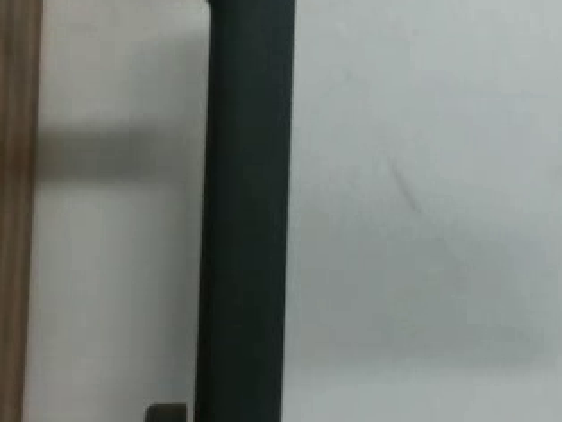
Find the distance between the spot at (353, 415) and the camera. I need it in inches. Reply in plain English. The camera sees the spot at (353, 415) at a depth of 10.0 inches.
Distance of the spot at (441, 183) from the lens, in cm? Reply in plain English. Measured from the camera, the spot at (441, 183) is 26.0 centimeters away.
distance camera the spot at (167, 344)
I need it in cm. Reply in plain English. The spot at (167, 344) sits 25.4 centimeters from the camera.
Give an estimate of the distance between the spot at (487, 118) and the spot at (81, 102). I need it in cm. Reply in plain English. The estimated distance from the spot at (81, 102) to the spot at (487, 118) is 9.8 centimeters.
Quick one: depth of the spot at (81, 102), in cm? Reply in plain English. The spot at (81, 102) sits 26.0 centimeters from the camera.
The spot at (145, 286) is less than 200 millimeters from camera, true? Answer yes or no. no
